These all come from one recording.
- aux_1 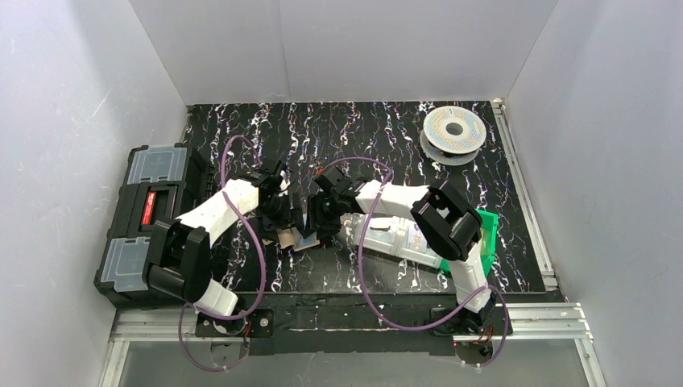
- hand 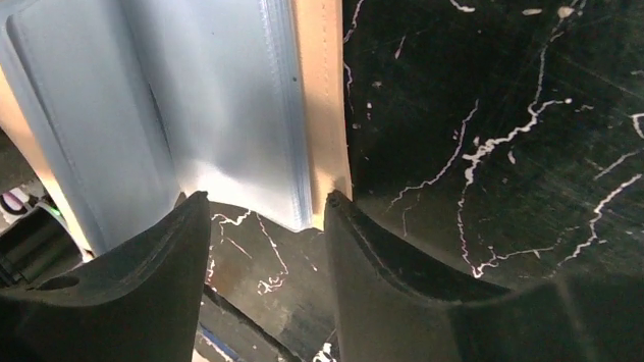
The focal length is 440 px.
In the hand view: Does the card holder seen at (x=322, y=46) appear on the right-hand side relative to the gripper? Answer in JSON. {"answer": true}
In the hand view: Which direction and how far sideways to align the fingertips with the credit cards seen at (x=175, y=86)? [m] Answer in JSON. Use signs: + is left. {"left_m": 0.029}
